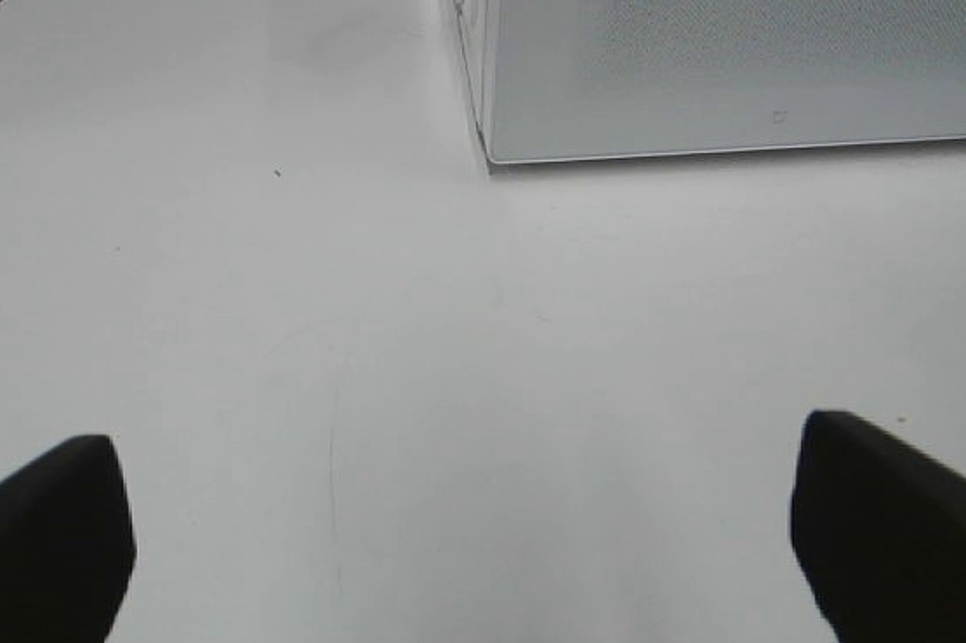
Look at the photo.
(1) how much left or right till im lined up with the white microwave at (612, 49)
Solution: 8.6cm to the right, approximately.
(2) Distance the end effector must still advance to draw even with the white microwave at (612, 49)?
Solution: Looks like 38.5cm.
